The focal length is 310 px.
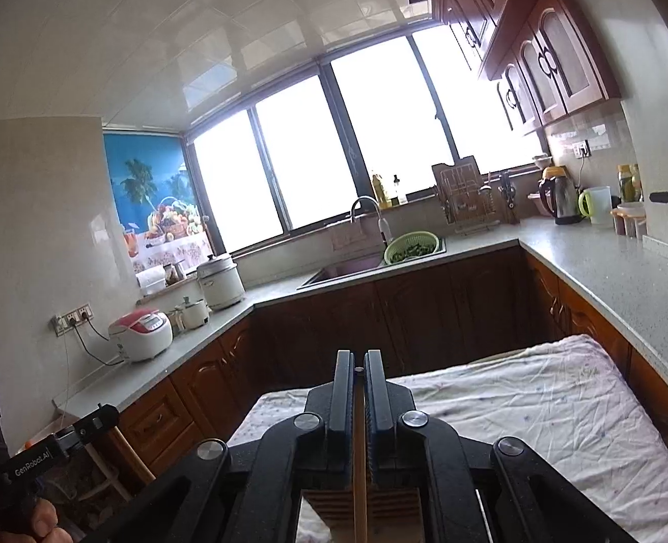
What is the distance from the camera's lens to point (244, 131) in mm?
2295

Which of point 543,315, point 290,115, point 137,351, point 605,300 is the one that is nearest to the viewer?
point 605,300

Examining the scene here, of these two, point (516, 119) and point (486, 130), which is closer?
point (516, 119)

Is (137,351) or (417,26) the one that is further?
(417,26)

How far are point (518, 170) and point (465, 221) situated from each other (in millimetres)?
556

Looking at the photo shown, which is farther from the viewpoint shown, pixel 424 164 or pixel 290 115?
pixel 290 115

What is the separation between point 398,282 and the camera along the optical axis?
1.446 metres

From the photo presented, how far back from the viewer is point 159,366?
1.129 metres

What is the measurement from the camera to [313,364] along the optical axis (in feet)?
5.684

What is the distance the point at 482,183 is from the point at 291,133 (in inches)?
56.07

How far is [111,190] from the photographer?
5.046ft

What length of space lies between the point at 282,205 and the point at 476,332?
5.457ft

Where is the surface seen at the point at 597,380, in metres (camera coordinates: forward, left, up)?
(0.368, -0.446, -0.185)

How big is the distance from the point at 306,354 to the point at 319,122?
5.263 feet

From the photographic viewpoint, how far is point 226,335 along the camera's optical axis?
4.882ft

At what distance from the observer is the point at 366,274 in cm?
151.2

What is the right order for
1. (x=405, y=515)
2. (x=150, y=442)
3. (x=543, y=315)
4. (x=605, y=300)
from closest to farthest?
(x=405, y=515)
(x=605, y=300)
(x=150, y=442)
(x=543, y=315)

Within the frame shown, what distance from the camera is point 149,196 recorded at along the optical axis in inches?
77.97

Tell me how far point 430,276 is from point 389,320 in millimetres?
308

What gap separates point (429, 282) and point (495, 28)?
1.192 metres

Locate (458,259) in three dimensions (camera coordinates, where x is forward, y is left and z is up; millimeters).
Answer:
(1329, -558, 55)

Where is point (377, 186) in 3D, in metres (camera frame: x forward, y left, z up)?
(1.916, -0.270, 0.538)

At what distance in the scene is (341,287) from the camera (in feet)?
5.048
